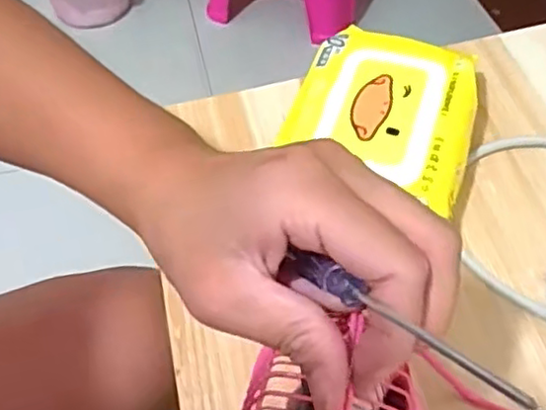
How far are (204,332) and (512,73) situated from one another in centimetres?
29.7

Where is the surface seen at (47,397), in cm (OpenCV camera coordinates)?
(-13.0, 11.0, 38.4)

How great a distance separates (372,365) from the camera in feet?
0.648

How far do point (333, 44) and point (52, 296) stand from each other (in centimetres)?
23.7

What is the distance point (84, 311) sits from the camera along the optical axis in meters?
0.390

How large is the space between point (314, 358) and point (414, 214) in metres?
0.054

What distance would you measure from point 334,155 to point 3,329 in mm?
273

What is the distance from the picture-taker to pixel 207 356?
1.178 ft

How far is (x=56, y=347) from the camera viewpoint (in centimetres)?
38.7

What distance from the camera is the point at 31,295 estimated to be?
41.0 centimetres

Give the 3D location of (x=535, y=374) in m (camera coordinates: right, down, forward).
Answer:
(0.134, 0.085, 0.339)

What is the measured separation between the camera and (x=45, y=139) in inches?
9.84

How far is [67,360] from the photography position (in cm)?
38.5

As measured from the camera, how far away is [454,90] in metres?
0.386

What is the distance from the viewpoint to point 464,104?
386 mm

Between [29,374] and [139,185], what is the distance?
200 mm

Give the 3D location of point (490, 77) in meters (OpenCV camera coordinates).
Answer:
(0.160, -0.095, 0.473)
